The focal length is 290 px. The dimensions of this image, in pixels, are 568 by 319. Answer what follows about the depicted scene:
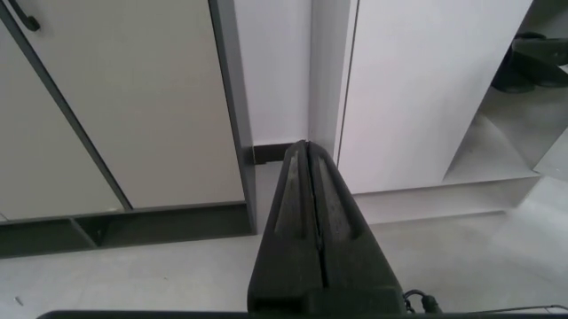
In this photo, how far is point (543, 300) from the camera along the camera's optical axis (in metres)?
0.562

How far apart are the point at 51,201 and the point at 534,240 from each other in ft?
3.312

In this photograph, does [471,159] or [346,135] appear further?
[471,159]

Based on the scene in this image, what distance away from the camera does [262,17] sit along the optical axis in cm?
59.1

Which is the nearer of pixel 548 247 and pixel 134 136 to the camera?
pixel 134 136

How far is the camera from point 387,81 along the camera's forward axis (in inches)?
16.92

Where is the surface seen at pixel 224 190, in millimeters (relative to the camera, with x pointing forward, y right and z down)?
(555, -112, 52)

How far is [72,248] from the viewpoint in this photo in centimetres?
63.8

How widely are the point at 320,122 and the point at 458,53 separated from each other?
0.868 ft

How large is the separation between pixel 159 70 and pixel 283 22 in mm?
321

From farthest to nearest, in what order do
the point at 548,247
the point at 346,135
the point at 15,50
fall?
the point at 548,247 > the point at 346,135 > the point at 15,50

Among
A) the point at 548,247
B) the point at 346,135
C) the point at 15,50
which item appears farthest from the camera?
the point at 548,247

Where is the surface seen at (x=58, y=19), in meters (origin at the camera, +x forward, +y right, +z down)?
(0.336, -0.265, -0.170)

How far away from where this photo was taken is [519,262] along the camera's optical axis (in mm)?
615

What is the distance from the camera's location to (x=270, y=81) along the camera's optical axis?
27.13 inches

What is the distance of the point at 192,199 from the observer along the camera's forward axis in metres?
0.564

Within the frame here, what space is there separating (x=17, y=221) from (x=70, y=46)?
41.1 centimetres

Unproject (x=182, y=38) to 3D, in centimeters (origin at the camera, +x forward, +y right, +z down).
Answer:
(36.3, -12.8, -15.9)

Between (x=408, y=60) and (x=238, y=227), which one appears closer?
(x=408, y=60)

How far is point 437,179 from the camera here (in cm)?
59.2

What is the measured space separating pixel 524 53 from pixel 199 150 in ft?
2.029

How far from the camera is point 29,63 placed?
36.3cm

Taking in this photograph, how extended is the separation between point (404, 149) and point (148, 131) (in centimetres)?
43.7
